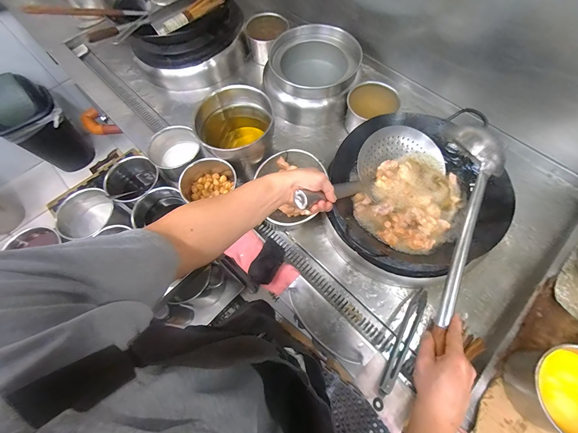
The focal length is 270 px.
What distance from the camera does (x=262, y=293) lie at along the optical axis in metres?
1.458

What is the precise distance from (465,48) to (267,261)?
2.897 ft

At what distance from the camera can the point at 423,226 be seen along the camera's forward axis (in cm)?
62.5

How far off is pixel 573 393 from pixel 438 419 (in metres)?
0.411

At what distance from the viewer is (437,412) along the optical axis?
34.8 centimetres

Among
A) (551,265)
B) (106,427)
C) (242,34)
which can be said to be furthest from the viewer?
(242,34)

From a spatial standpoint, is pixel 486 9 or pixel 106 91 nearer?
pixel 486 9

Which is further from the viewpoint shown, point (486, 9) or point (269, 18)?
point (269, 18)

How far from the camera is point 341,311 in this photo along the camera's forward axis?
0.744 meters

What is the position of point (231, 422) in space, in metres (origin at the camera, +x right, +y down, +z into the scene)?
(-0.044, 0.161, 0.210)

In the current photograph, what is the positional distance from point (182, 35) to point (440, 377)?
4.045ft

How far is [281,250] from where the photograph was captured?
702 millimetres

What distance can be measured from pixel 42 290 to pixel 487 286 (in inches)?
36.47

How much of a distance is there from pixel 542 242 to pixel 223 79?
124.5cm

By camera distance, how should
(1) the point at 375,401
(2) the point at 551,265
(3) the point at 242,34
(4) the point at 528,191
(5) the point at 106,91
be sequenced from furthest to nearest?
(3) the point at 242,34, (5) the point at 106,91, (4) the point at 528,191, (2) the point at 551,265, (1) the point at 375,401

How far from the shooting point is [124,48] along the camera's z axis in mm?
1146

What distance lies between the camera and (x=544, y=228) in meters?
0.794

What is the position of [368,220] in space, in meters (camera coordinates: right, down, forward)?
(0.203, 0.011, 0.685)

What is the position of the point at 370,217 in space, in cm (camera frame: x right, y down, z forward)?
(20.5, 0.3, 68.3)

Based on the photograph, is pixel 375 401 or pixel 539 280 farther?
pixel 539 280

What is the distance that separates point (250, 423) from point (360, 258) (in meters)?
0.626

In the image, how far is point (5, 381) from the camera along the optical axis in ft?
0.463

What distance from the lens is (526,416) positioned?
0.575 metres
